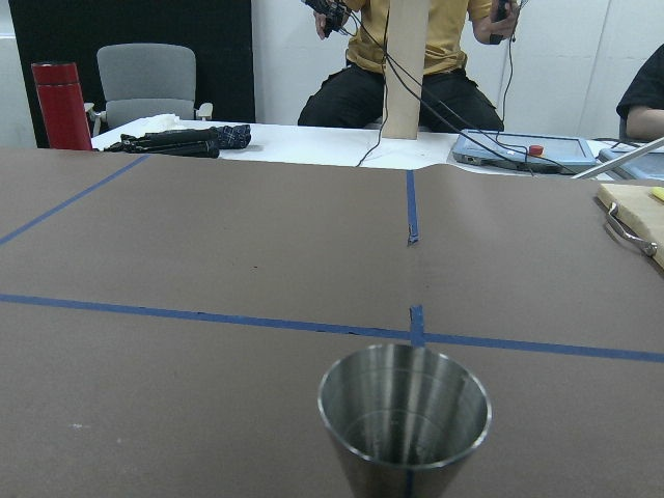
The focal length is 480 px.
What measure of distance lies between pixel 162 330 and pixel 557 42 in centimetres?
249.0

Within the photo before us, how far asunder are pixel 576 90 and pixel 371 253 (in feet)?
7.73

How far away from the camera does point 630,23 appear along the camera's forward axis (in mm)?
2208

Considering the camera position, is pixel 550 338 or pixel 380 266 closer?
pixel 550 338

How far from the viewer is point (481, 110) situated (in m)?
1.43

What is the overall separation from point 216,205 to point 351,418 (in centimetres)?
45.1

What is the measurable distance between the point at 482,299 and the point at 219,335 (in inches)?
8.36

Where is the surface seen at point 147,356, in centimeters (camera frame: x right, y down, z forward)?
(-12.5, 7.1, 32.7)

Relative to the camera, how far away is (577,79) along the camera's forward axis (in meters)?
2.34

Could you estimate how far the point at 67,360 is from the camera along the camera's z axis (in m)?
0.32

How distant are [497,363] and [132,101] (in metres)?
2.34

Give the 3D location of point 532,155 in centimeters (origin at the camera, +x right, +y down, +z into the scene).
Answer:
(42.5, -20.5, 102.5)

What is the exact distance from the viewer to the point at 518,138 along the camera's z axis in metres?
1.17

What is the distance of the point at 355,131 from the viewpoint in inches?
52.91

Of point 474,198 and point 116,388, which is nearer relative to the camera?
point 116,388

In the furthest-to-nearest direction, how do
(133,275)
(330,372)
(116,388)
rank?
(133,275) > (116,388) > (330,372)

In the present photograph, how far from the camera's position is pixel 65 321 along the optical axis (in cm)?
36.1

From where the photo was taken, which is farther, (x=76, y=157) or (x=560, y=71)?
(x=560, y=71)

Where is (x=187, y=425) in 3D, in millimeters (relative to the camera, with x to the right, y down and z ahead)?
(-83, 99, 274)

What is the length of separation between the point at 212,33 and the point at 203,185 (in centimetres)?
191.7

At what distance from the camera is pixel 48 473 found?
0.24 metres

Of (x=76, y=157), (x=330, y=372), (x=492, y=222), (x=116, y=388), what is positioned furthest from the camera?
(x=76, y=157)

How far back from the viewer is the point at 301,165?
71.4cm
